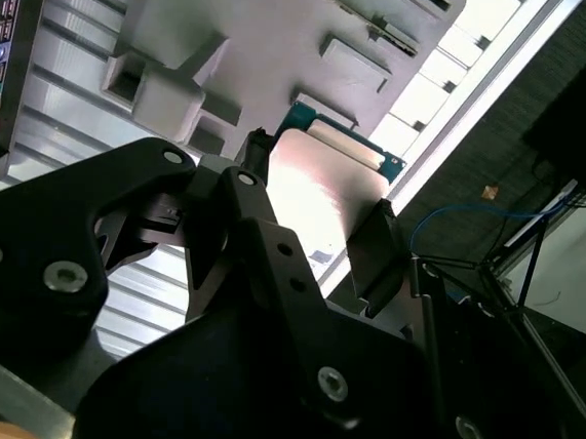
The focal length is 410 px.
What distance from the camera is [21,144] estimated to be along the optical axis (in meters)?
0.354

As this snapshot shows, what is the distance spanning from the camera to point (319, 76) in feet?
1.060

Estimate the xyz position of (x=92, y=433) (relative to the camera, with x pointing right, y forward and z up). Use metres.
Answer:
(-0.025, 0.051, -0.027)

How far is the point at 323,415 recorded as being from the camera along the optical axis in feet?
0.199

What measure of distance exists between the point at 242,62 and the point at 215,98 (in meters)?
0.037

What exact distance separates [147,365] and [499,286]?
1378 mm

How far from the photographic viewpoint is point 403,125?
0.354 meters

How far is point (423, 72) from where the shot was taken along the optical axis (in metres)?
0.329

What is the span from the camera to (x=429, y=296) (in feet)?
0.345

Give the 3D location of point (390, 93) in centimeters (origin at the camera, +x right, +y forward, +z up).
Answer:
(7.9, 32.9, 10.2)

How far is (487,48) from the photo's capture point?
1.049 ft

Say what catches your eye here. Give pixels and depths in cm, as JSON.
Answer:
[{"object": "cpu", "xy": [329, 182], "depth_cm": 15.5}, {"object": "tray", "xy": [263, 31], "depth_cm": 30.5}]

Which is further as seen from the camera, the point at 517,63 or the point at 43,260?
the point at 517,63

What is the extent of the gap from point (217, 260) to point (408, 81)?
27.8 centimetres

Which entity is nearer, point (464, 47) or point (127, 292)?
point (464, 47)

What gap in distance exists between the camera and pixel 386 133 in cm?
35.7

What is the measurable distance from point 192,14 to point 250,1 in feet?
0.148
